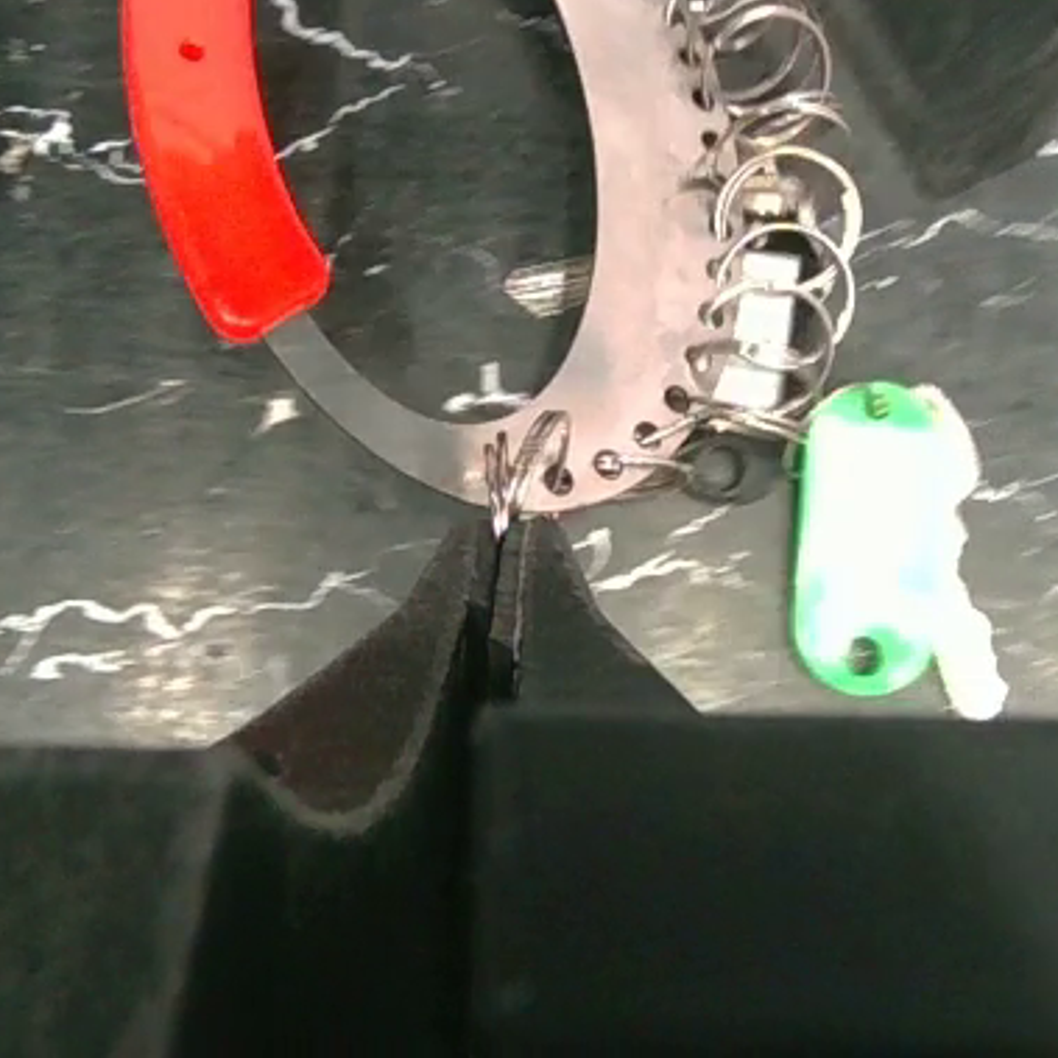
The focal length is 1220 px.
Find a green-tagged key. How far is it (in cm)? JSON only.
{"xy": [889, 473], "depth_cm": 19.3}
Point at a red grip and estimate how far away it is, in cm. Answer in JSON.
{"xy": [247, 255], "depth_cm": 15.9}
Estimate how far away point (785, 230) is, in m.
0.197
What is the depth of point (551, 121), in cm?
20.6
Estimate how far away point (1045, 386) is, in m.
0.202
